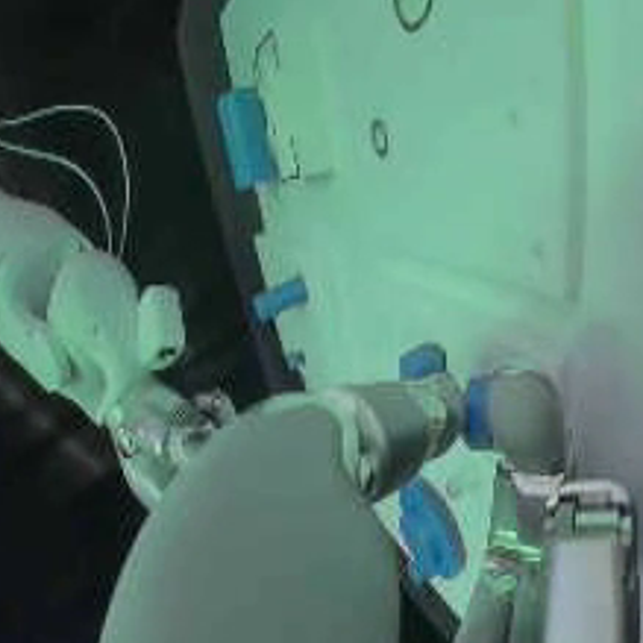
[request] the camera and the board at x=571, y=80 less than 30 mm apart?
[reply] No.
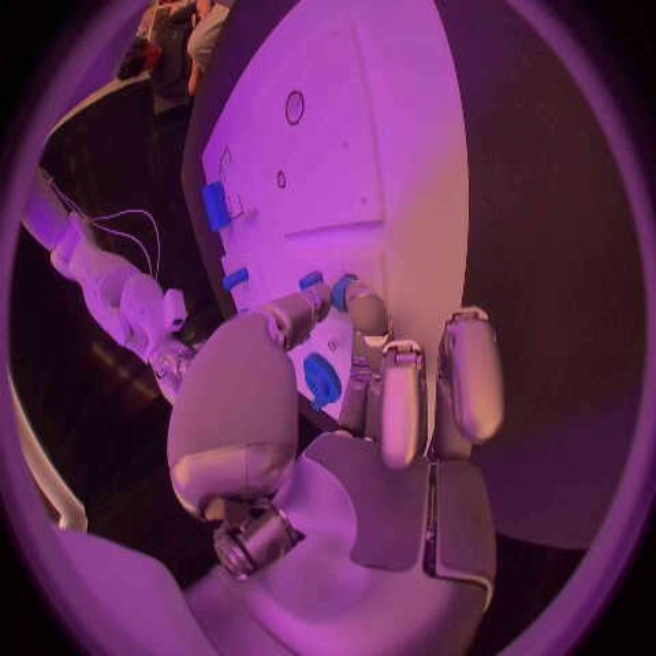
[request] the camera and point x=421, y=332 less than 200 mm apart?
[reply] Yes.
